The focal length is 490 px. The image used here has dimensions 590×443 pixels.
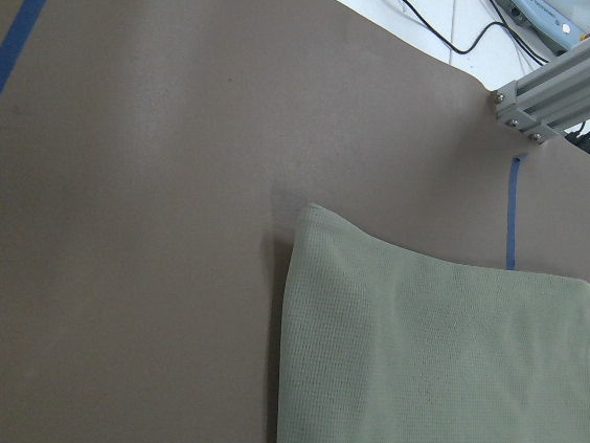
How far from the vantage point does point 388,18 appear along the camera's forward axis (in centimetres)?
58.9

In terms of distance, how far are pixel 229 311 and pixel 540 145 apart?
0.368 metres

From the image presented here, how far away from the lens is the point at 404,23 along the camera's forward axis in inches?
23.61

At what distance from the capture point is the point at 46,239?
25.3 cm

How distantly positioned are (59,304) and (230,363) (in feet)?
0.321

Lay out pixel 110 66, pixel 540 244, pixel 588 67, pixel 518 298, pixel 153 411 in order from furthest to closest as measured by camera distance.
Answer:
pixel 540 244, pixel 518 298, pixel 588 67, pixel 110 66, pixel 153 411

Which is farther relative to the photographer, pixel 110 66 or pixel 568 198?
pixel 568 198

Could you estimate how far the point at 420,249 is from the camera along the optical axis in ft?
1.228

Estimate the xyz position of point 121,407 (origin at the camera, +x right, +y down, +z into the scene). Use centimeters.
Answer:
(-8.9, 9.5, 24.9)

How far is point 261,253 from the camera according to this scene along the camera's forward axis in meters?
0.309

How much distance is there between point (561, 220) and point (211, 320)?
0.366 metres

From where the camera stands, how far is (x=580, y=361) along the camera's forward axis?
0.431 meters

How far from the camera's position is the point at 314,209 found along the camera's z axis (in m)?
0.334

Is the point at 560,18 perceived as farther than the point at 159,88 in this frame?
Yes

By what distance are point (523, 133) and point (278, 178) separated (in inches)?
10.75

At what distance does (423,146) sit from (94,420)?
309 mm

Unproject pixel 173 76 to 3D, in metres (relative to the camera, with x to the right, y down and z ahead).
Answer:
(-0.077, -0.092, 0.312)

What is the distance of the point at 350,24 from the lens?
1.312 ft

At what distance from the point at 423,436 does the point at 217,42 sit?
0.998 feet

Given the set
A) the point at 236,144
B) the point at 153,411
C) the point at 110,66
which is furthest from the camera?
the point at 236,144

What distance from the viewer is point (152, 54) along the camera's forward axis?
30.9 centimetres

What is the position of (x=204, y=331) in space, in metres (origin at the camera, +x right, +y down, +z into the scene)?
(-0.052, 0.063, 0.279)

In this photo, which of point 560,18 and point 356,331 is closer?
point 356,331
